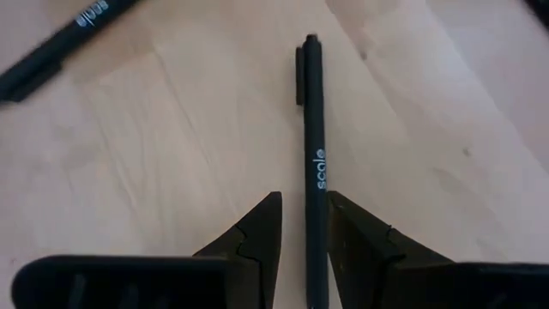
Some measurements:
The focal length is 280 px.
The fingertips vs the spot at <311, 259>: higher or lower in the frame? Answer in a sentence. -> In the frame, the fingertips appear higher than the spot at <311, 259>.
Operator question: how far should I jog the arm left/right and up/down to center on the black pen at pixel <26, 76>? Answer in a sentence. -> That's 13.9 cm to the left and 4.6 cm up.
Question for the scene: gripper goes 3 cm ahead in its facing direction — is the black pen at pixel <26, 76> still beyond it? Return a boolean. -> true
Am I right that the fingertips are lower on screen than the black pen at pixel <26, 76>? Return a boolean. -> True.
